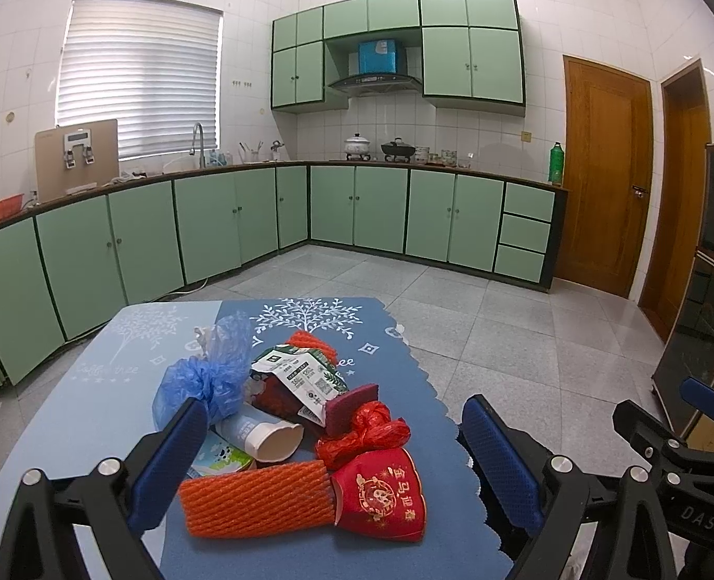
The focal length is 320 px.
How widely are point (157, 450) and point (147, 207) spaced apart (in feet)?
6.05

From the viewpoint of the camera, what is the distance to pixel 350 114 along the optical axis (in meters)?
2.79

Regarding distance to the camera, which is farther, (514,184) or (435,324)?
(514,184)

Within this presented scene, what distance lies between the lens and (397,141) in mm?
2384

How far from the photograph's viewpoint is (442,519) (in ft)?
0.78

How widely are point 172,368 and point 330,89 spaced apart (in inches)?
113.10

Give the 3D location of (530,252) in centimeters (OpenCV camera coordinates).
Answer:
(123.2, -28.0, 200.8)

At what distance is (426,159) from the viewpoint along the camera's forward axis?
228.7 cm

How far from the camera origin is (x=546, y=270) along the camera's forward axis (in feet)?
6.53

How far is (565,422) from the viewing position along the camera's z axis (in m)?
0.94

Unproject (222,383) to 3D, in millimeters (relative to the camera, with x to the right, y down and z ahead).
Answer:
(-123, 86, 266)

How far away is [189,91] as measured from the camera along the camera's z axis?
188.5 cm

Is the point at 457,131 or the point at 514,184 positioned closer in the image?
the point at 514,184

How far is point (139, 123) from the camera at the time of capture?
1.63 metres

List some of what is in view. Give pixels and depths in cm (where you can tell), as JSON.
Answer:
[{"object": "blue tablecloth", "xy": [314, 572], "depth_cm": 18.3}, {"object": "blue plastic bag", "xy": [210, 374], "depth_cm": 26.5}, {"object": "red printed bag", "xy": [381, 494], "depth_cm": 22.2}, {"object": "crumpled red wrapper", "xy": [366, 429], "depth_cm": 28.9}, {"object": "green-white packet", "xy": [306, 372], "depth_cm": 33.0}, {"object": "orange foam net", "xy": [257, 499]}]

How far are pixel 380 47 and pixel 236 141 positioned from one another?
1519 mm

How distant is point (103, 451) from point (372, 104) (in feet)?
10.25

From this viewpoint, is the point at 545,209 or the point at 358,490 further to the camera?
the point at 545,209
